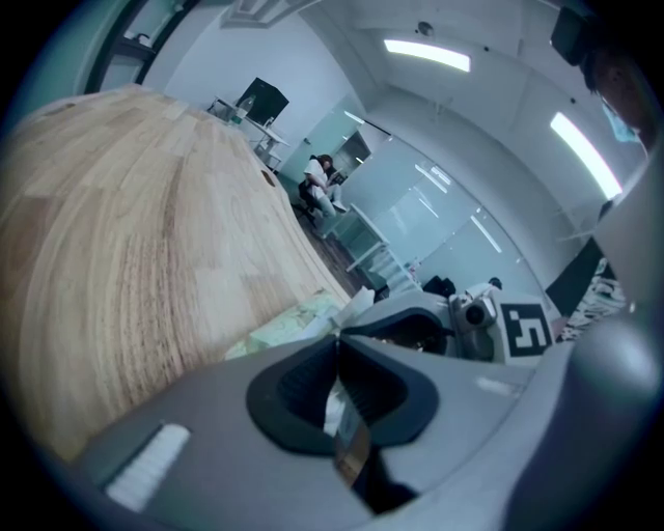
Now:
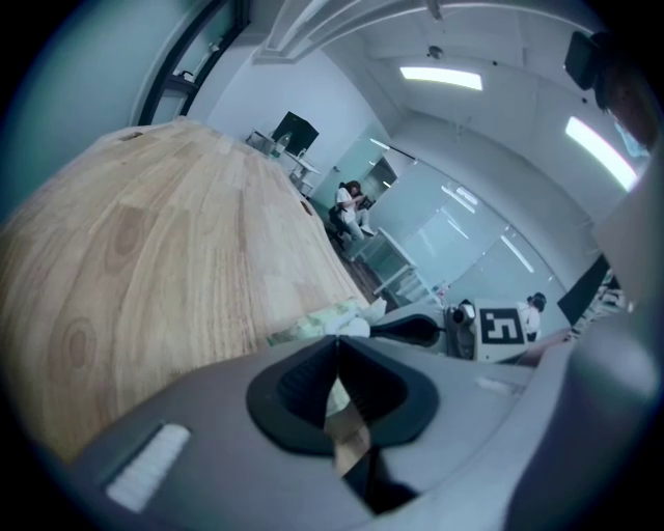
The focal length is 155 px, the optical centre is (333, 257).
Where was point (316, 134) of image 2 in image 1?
[286, 102]
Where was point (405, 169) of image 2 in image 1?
[379, 145]
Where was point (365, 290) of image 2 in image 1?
[338, 269]
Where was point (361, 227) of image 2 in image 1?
[333, 203]
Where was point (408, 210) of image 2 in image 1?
[381, 186]
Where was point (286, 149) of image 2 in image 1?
[250, 117]
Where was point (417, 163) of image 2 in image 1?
[392, 139]
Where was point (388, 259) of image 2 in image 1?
[361, 236]
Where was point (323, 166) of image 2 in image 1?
[292, 137]
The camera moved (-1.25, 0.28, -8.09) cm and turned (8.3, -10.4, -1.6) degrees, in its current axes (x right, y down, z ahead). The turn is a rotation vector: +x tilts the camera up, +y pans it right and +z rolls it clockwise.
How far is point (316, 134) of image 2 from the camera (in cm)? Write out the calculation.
In image 1: (286, 102)
Lens distortion: too large to triangulate
Estimated depth ≈ 197.6 cm
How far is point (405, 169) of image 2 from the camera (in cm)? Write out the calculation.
In image 1: (379, 145)
Lens distortion: too large to triangulate
Estimated depth ≈ 303.6 cm
